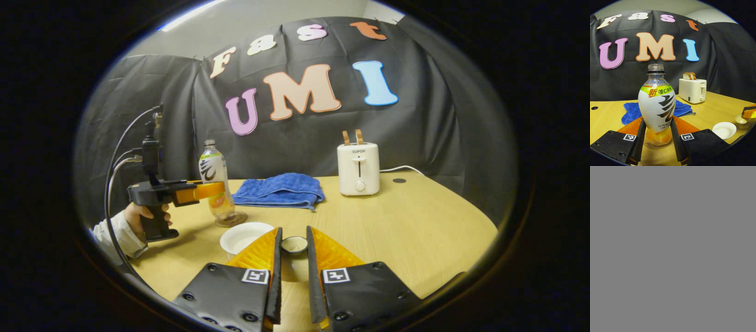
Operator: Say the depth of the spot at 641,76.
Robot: 21.3in.
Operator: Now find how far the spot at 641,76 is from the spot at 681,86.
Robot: 12.9in.
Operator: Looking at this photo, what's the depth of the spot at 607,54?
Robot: 14.7in.
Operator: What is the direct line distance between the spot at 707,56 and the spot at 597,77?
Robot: 46.3in.
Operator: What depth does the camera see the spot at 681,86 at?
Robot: 20.9in.
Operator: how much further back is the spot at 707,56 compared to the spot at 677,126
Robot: 27.5in.
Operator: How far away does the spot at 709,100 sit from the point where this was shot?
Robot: 19.9in.
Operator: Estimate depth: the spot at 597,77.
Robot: 13.8in.
